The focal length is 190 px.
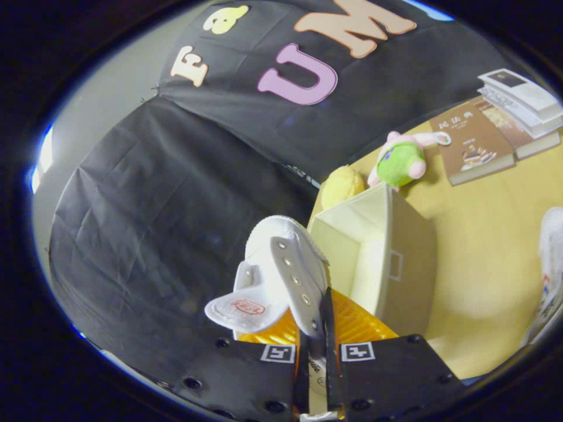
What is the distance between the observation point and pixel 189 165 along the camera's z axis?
851 millimetres

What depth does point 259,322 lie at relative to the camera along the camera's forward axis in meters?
0.09

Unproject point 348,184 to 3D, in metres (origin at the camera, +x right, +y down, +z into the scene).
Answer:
(0.201, -0.093, 0.553)

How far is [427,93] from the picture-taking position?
1.434ft

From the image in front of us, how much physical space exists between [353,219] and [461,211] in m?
0.23

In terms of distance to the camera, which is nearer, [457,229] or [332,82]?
[457,229]

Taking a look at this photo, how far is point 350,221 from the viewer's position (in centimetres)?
37.2

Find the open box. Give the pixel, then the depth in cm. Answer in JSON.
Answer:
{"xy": [390, 263], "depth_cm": 18.3}

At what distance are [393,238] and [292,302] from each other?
16.9 centimetres

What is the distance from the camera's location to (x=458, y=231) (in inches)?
9.16

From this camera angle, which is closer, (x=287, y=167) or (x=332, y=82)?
(x=332, y=82)

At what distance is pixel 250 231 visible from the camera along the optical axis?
0.88 meters

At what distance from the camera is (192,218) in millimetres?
780

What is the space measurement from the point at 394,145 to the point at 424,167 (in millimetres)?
102

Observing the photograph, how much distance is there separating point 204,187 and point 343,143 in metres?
0.70

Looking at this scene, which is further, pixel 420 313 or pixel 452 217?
pixel 452 217

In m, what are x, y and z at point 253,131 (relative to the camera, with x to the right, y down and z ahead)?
(-0.176, -0.501, 0.981)

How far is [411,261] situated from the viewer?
8.16 inches
